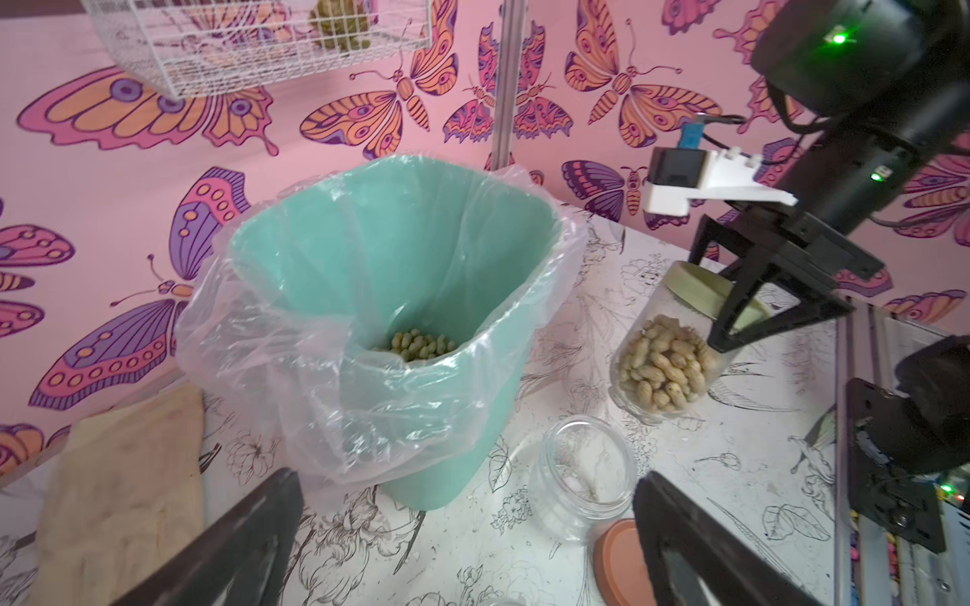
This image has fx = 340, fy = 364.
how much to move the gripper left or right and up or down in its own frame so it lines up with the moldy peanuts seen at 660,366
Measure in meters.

The alignment correction needed for the moldy peanuts seen at 660,366 in the gripper frame is 0.175m to the right and 0.106m down.

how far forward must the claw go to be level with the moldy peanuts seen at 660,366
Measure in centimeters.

Counting only the direction the gripper points, the moldy peanuts seen at 660,366 is ahead of the jaw tips by 18.8cm.

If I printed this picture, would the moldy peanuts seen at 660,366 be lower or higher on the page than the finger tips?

The moldy peanuts seen at 660,366 is higher in the picture.

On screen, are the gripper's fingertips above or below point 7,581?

The gripper's fingertips appear above point 7,581 in the camera image.

